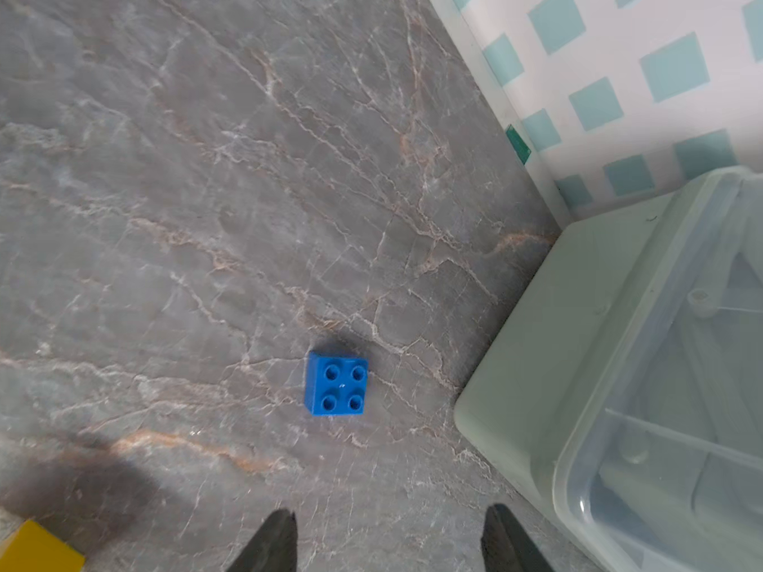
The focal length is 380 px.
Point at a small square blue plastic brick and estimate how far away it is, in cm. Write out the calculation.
Pixel: (335, 374)
Endpoints: (306, 382), (365, 390)
Span in pixels = √((365 - 306)² + (390 - 382)²) = 60 px
Physical span ≈ 3.5 cm
Depth = focal length · physical span / span in pixels = 380 · 3.5 / 60 = 22.2 cm
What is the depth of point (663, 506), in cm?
15.3
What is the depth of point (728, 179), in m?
0.214
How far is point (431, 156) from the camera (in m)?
0.262
